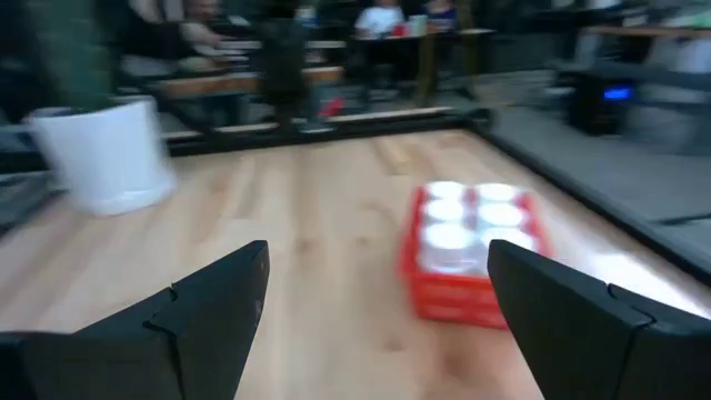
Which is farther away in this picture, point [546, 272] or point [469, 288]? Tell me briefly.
Point [469, 288] is farther.
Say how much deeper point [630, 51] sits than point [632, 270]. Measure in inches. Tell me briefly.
107.6 inches farther.
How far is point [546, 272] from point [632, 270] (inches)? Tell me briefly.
About 13.5 inches, straight-line.
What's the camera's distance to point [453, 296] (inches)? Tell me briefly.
Approximately 10.9 inches.
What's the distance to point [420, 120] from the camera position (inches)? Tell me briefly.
Roughly 31.0 inches from the viewpoint.
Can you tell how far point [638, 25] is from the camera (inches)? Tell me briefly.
Around 114.3 inches.
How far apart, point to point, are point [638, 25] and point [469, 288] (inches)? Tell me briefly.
Straight line: 147.5 inches.
